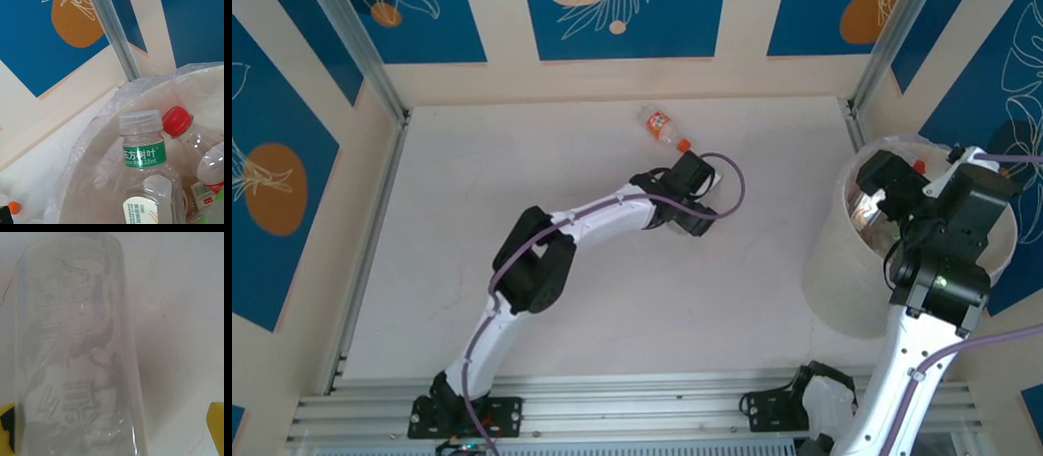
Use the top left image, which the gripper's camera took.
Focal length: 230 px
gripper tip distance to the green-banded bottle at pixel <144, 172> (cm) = 11.0
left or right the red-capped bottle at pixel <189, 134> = right
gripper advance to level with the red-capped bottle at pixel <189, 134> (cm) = 14.0
